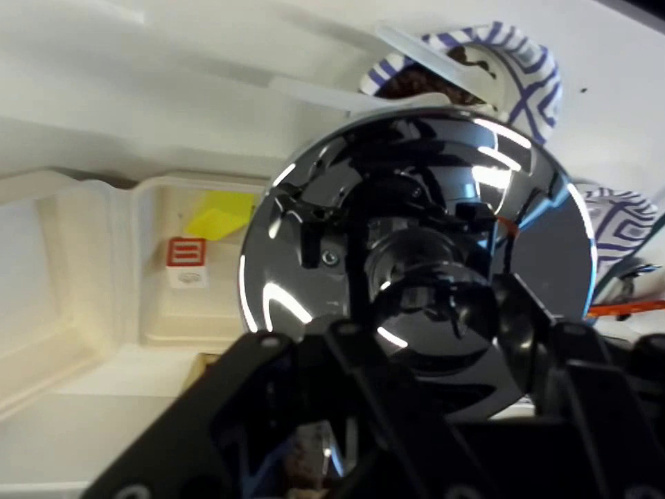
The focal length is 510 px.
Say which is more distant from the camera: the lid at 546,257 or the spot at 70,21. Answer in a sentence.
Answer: It's the spot at 70,21.
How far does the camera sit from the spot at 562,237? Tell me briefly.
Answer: About 18.7 cm from the camera.
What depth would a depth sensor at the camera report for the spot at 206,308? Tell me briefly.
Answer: 49.9 cm, roughly.
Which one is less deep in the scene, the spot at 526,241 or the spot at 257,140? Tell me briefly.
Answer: The spot at 526,241.
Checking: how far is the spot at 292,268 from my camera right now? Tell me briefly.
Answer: Around 18.8 cm.
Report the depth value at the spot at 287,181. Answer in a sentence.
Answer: That's 18.1 cm.
